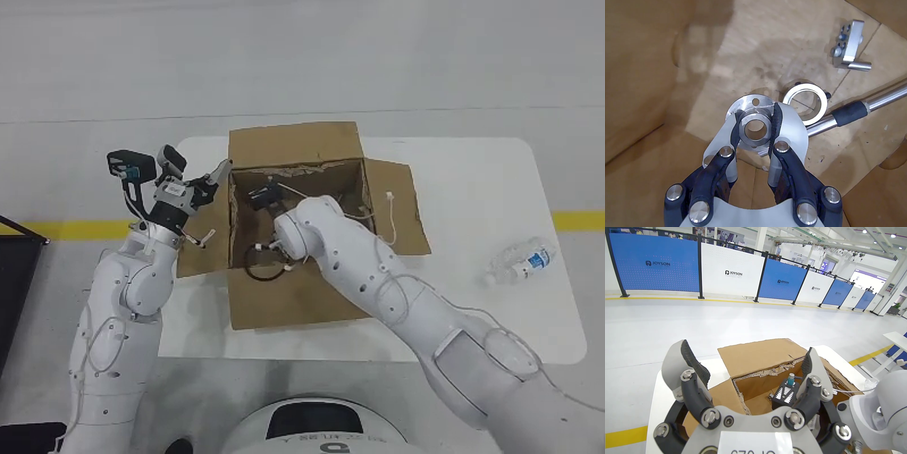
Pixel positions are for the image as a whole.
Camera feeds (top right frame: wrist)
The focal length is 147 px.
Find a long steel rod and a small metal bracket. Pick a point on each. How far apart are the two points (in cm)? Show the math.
Long steel rod: pixel (893, 95), depth ≈ 14.5 cm
Small metal bracket: pixel (848, 45), depth ≈ 12.4 cm
Gap across the image ≈ 7.6 cm
Depth gap = 14.5 - 12.4 = 2.1 cm
Straight-line distance = √(gap across the image² + depth gap²) = √(7.6² + 2.1²) = 7.9 cm
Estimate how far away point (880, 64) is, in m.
0.145
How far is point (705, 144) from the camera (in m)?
0.195
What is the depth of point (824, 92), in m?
0.150
